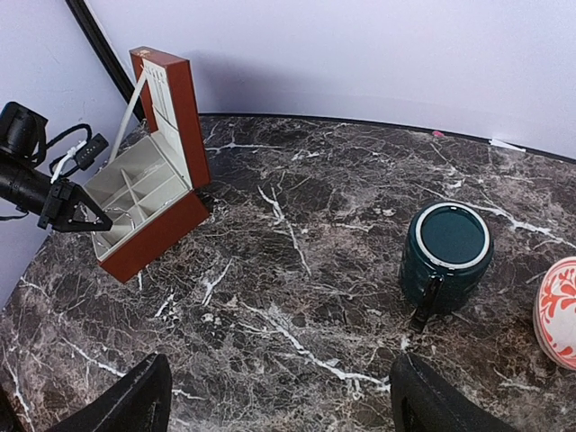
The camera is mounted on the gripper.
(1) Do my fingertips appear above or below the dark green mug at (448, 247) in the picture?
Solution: Below.
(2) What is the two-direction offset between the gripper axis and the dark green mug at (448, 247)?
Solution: Right: 14.3 cm; down: 3.8 cm.
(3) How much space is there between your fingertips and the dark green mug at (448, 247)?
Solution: ~20.3 cm.
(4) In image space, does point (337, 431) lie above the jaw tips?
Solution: No.
